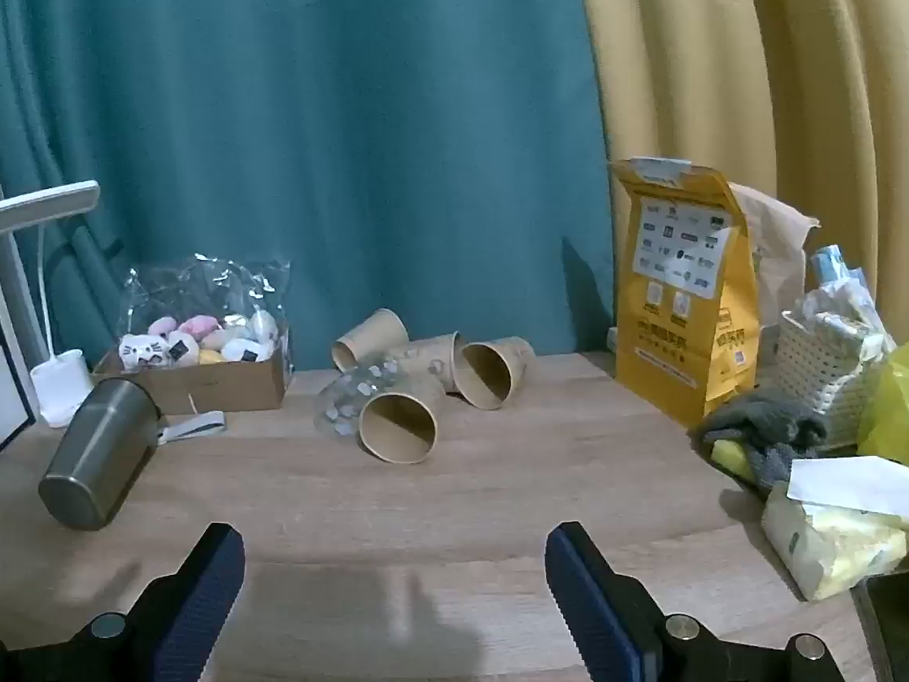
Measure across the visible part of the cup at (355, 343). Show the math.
Actual size ≈ 10.3 cm
Endpoints: (331, 356), (401, 321)
Apparent size = √((401 − 331)² + (356 − 321)²) = 78 px
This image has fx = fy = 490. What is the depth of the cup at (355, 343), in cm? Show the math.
Distance = focal length × actual size ÷ apparent size = 490 × 10.3 ÷ 78 = 64.7 cm
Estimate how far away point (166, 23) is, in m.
0.42
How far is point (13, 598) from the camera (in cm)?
29.4
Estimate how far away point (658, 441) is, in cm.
42.9
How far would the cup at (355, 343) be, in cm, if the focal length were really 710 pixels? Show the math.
Distance = focal length × actual size ÷ apparent size = 710 × 10.3 ÷ 78 = 93.8 cm
